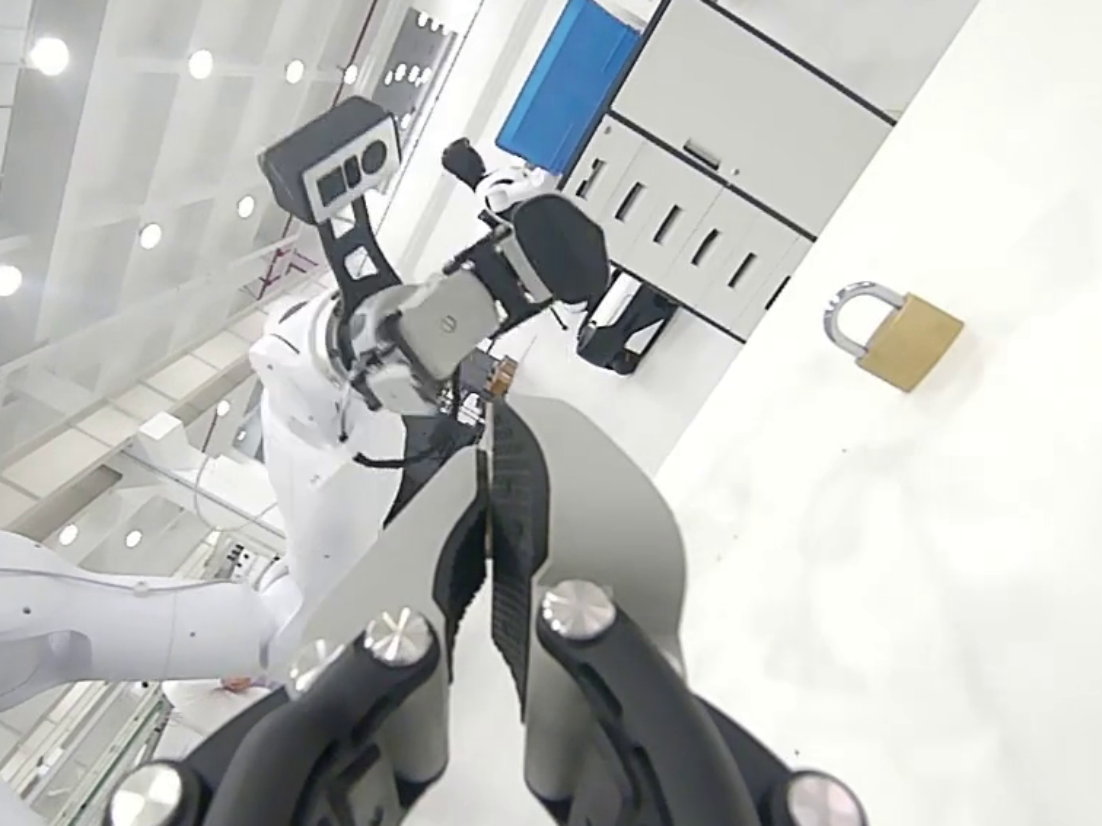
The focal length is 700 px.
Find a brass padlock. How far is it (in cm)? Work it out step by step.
Pixel: (904, 348)
Edge pixels: (865, 368), (908, 294)
Size in pixels = sqrt((908 - 865)**2 + (368 - 294)**2) = 86 px
True size ~ 4.2 cm
Depth = focal length * true size / size in pixels = 700 * 4.2 / 86 = 34.2 cm
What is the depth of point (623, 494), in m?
0.09
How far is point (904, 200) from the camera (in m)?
0.47
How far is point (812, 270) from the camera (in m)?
0.56
